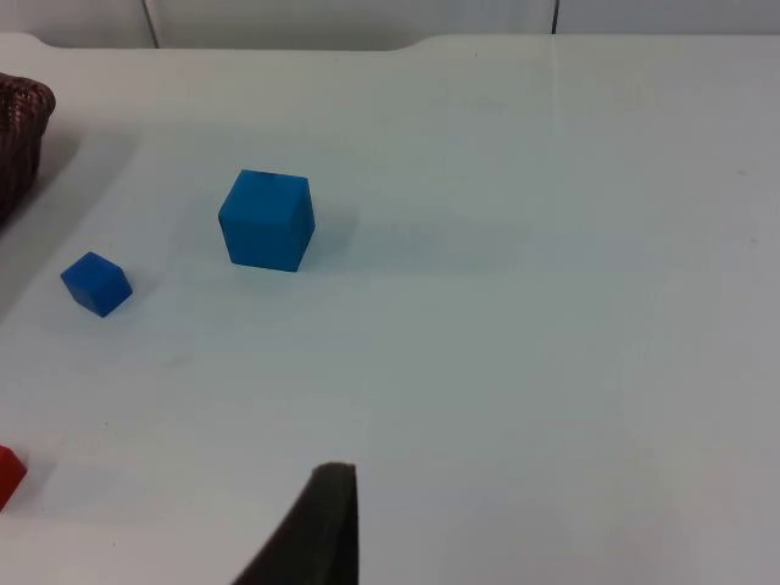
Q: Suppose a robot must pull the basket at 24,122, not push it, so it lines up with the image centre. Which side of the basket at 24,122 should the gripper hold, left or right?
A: Right.
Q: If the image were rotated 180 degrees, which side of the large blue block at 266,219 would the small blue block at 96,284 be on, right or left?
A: Right.
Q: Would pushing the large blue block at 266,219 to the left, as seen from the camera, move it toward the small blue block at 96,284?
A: Yes.
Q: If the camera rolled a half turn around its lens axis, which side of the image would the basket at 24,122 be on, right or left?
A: Right.
